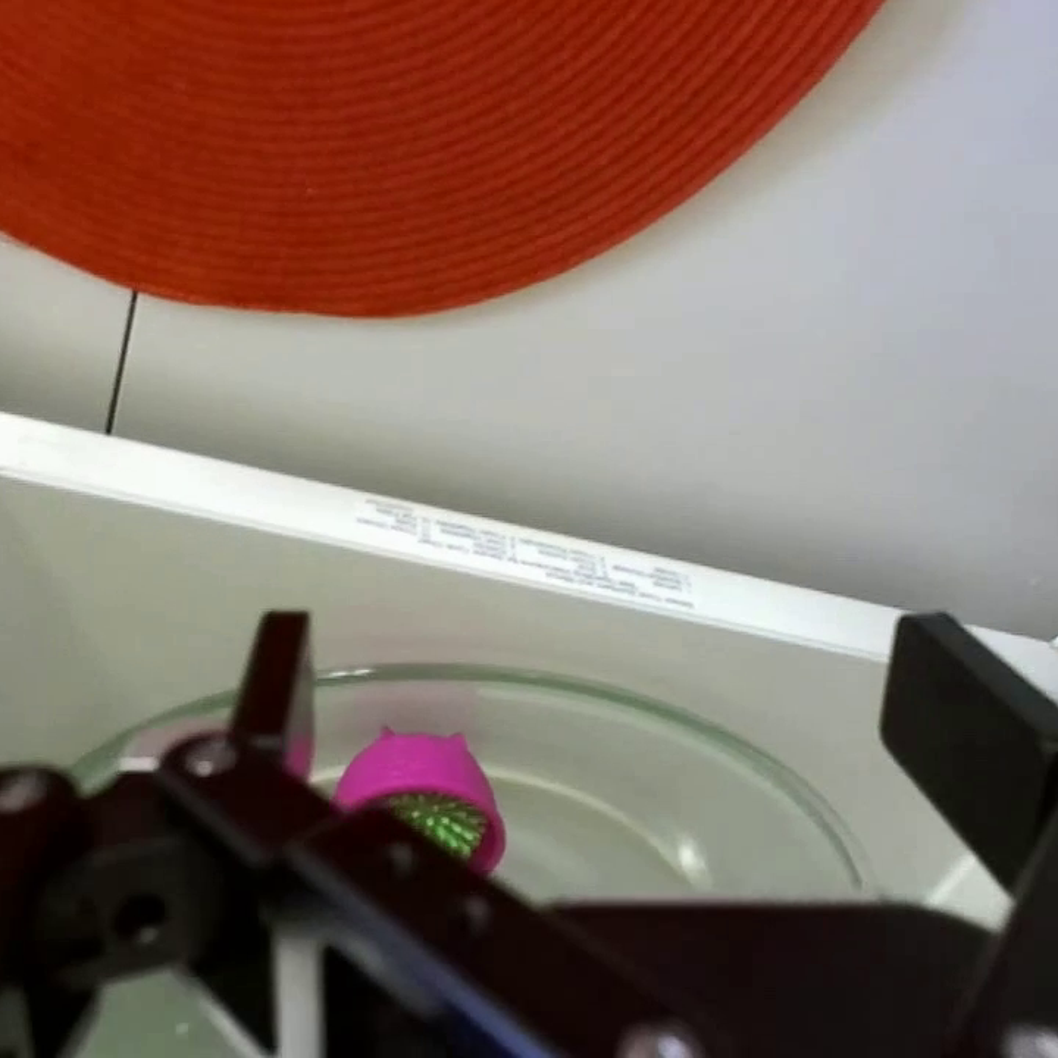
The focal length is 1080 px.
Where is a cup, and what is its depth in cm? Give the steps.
Location: (418, 769)
Edge pixels: (358, 752), (502, 819)
Apparent size = sqrt((502 - 358)^2 + (819 - 752)^2) = 159 px
Actual size: about 5.3 cm
Depth = focal length * actual size / apparent size = 1080 * 5.3 / 159 = 36.0 cm
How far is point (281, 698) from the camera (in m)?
0.13
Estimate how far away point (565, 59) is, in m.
0.31
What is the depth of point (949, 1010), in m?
0.08
